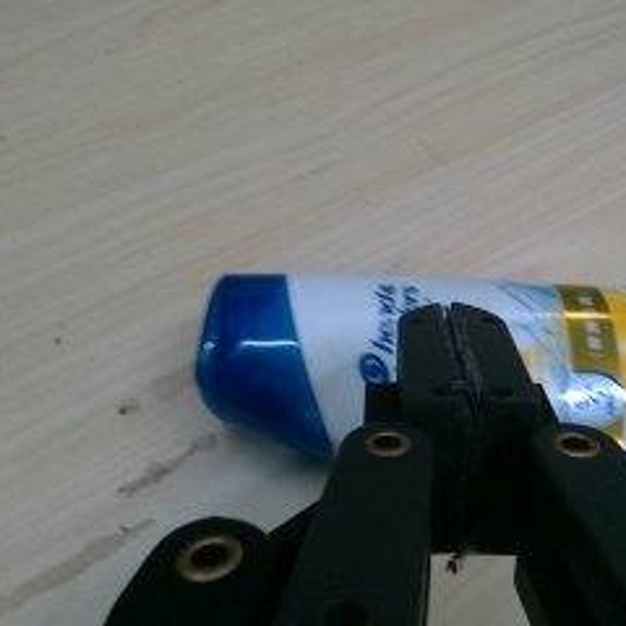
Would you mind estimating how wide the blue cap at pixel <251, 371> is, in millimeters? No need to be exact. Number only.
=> 28
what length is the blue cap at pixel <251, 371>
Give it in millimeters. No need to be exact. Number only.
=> 47
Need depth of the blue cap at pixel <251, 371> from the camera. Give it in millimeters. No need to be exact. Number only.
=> 147
